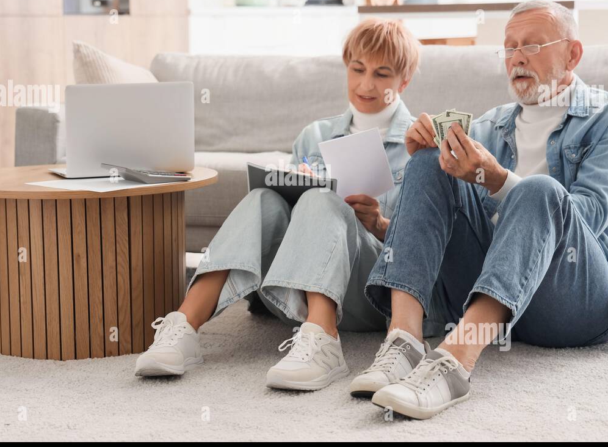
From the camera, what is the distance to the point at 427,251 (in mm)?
1738

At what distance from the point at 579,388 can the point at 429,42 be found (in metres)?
3.77

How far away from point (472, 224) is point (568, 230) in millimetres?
238

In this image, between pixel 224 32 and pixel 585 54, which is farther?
pixel 224 32

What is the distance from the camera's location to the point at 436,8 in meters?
4.24

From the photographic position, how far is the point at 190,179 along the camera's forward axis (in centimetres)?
200

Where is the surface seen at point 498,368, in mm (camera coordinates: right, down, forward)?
(424, 316, 1888)

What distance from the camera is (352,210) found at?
1.94 metres

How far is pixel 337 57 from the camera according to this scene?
314 cm

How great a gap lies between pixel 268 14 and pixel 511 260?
4809 mm

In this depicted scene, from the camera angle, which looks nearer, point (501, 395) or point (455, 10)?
point (501, 395)

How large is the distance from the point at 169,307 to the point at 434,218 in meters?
0.71

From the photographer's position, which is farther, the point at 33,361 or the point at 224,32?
the point at 224,32

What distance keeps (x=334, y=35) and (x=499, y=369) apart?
16.5 ft

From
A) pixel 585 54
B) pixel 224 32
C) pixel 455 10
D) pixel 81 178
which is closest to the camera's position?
pixel 81 178

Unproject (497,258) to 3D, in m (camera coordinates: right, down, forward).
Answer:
(0.36, 0.07, 1.62)

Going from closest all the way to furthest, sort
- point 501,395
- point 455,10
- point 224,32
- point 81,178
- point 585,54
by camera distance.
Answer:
point 501,395, point 81,178, point 585,54, point 455,10, point 224,32

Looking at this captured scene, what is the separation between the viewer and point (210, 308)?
75.3 inches

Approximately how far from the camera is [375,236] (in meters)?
2.04

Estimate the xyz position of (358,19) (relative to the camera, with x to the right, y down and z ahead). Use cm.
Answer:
(35, -132, 553)

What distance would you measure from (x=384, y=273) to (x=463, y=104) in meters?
1.25

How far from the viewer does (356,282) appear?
6.60 feet

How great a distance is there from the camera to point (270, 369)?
5.70 feet
